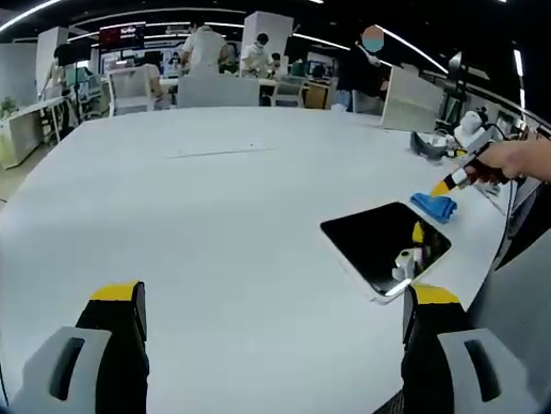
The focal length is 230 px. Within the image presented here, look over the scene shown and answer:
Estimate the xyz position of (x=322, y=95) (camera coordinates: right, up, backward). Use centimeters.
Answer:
(91.4, 213.6, -392.3)

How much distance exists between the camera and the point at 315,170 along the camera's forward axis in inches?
22.40

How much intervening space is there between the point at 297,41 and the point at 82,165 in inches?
174.29

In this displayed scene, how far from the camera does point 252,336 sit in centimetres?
20.7

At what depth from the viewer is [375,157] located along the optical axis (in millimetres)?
714

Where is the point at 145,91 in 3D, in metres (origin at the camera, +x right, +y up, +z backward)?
(-1.179, 1.039, -1.607)

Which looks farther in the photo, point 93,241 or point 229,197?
point 229,197

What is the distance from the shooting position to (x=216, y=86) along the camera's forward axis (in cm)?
113.2

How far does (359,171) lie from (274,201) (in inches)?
12.05

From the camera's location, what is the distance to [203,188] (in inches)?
17.35

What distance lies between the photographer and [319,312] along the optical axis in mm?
239

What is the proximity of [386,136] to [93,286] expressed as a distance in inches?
48.65

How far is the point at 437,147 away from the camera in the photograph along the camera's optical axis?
77.8cm

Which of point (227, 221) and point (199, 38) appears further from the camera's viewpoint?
point (199, 38)

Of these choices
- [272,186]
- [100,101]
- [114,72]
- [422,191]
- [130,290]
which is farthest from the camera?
[100,101]

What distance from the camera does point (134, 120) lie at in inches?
35.58

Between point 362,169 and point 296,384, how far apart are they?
0.573m

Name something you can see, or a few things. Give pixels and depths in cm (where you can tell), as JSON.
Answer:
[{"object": "mirror", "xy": [381, 242]}, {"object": "bench", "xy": [243, 220], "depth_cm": 36.9}, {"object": "cloth", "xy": [436, 205], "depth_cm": 42.7}]
